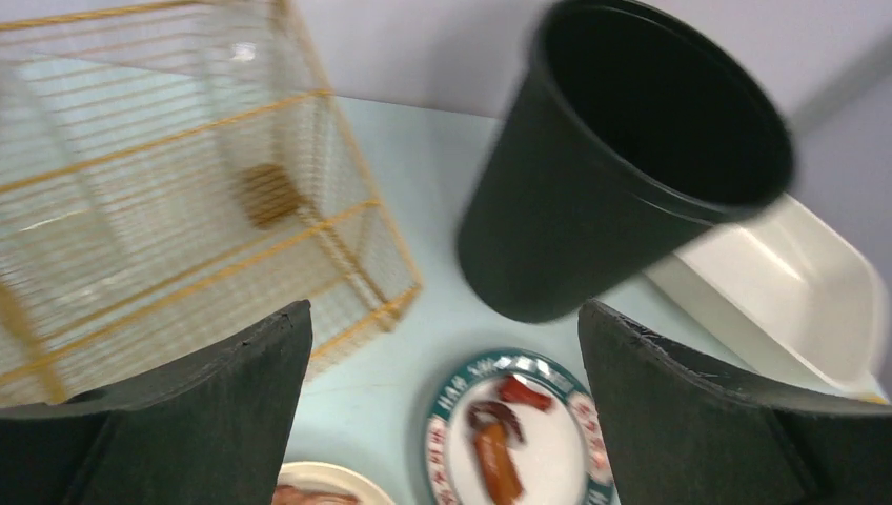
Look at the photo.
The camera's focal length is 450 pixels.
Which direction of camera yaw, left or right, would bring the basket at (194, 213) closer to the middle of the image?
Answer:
left
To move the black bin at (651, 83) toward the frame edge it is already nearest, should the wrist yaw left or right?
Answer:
left
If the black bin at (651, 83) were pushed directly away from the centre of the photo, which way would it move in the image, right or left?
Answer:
right
